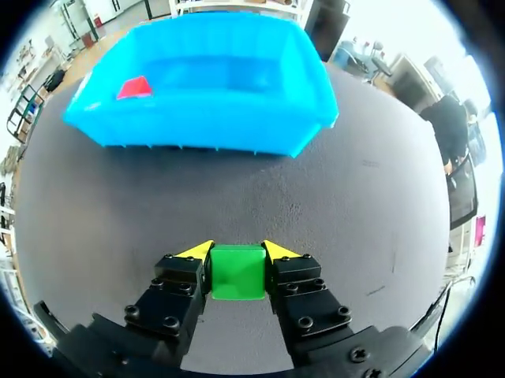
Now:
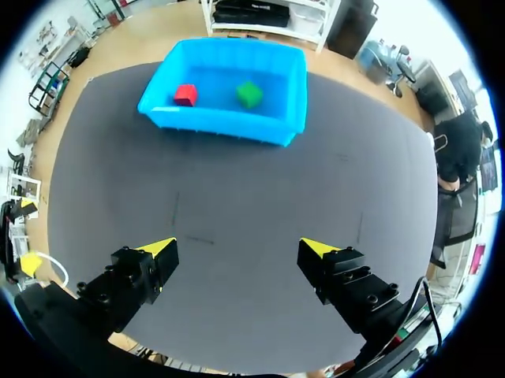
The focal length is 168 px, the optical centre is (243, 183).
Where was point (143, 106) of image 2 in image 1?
[70, 112]
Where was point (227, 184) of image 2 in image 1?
[207, 231]
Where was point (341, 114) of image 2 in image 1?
[352, 106]
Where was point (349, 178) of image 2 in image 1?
[379, 189]
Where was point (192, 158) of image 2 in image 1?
[146, 191]
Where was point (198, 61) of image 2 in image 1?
[156, 52]
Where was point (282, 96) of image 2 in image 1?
[276, 84]
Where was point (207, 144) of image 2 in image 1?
[167, 165]
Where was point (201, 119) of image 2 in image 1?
[149, 120]
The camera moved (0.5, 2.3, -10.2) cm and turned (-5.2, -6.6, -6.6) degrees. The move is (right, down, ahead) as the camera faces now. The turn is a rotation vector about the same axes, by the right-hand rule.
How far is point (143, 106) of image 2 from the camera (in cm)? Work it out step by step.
In image 1: (70, 112)
Lens distortion: too large to triangulate
Depth by eye ≈ 18.7 cm
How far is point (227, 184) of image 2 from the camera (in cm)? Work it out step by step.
In image 1: (207, 231)
Lens distortion: small
Without the rotation = (207, 231) rotated by (5.2, 6.6, 6.6) degrees = (223, 211)
Shift in y = 211 − 184 = 27 px
Pixels from centre = 211 − 183 = 28 px
Depth = (focal length × move down − pixels from centre × move ahead) / shift = (168 × 2.3 − 28 × (-10.2)) / 27 = (386.4 − (-285.6)) / 27 = 672 / 27 = 24.9 cm
